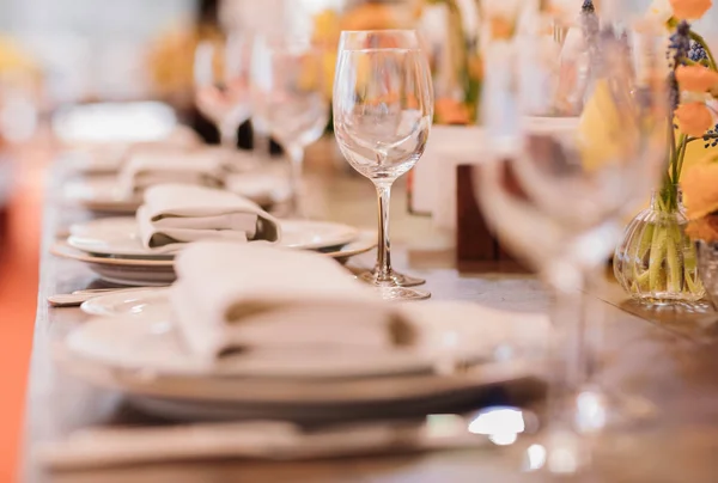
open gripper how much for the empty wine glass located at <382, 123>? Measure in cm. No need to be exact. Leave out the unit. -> 7
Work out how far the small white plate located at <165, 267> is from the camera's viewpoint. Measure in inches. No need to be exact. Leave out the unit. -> 51
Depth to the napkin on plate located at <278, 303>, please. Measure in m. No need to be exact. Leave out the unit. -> 0.89
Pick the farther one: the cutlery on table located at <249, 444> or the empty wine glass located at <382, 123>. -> empty wine glass
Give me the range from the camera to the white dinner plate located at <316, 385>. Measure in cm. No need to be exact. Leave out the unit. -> 88
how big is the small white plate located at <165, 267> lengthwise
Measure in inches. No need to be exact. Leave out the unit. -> 10
